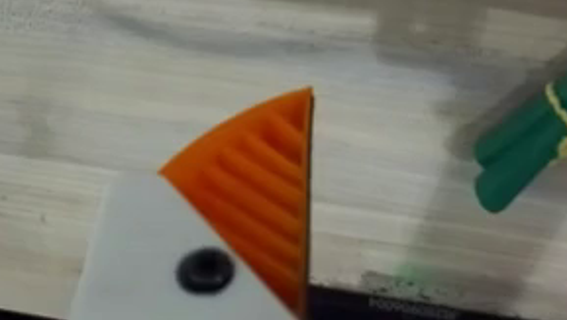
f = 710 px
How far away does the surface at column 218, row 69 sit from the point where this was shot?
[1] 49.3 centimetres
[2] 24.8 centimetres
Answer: 2
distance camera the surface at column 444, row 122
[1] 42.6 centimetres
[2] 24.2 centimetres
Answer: 2
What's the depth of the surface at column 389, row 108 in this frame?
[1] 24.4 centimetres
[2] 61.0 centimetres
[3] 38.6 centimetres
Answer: 1
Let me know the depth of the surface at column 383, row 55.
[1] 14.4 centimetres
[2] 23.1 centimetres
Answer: 2
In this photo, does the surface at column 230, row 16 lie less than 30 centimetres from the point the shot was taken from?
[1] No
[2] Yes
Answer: 2
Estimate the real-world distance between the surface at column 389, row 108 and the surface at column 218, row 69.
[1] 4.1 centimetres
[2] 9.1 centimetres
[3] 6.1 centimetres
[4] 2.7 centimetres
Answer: 3
